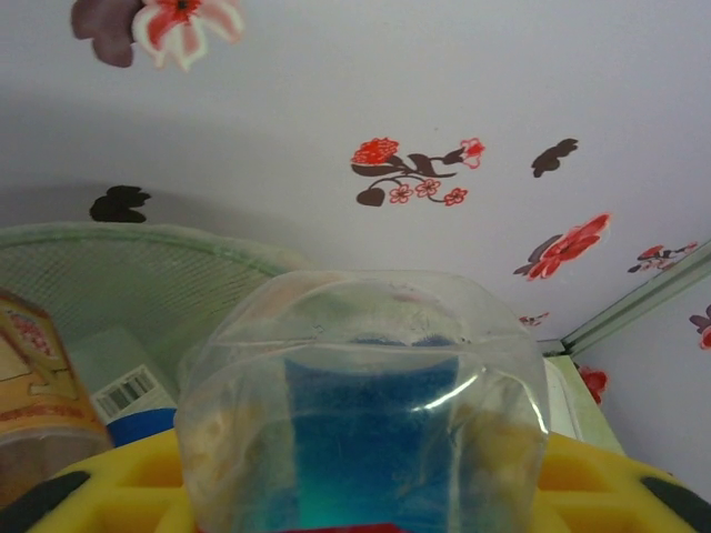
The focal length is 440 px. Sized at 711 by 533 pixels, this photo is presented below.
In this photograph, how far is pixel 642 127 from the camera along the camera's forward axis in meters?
0.366

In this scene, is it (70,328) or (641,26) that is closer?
(70,328)

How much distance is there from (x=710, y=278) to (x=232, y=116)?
0.706 meters

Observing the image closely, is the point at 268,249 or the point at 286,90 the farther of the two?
the point at 286,90

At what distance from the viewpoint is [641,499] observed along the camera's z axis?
0.061 m

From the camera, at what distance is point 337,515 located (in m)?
0.062

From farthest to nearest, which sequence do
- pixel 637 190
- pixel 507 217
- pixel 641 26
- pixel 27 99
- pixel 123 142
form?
1. pixel 637 190
2. pixel 507 217
3. pixel 641 26
4. pixel 123 142
5. pixel 27 99

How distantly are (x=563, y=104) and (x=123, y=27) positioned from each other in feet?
0.942

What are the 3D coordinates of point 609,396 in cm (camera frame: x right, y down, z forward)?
(44.2, 22.8, 75.4)

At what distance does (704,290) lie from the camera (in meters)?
0.635

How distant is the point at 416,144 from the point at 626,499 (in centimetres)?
27.6

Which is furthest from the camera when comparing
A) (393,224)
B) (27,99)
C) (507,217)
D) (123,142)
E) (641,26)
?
(507,217)

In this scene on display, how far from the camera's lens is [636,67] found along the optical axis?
31.0 centimetres

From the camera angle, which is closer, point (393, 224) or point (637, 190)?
point (393, 224)

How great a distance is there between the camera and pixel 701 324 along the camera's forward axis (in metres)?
0.639

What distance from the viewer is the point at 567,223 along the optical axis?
18.09 inches

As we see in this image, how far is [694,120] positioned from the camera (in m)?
0.379

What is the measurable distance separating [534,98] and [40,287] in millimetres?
317

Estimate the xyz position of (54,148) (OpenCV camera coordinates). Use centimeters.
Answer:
(-16.3, -6.4, 23.5)

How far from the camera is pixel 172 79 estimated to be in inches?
8.84

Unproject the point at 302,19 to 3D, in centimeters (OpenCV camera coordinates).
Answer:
(-2.7, -12.5, 21.9)

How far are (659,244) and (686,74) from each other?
311 millimetres

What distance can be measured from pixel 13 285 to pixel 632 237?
601mm
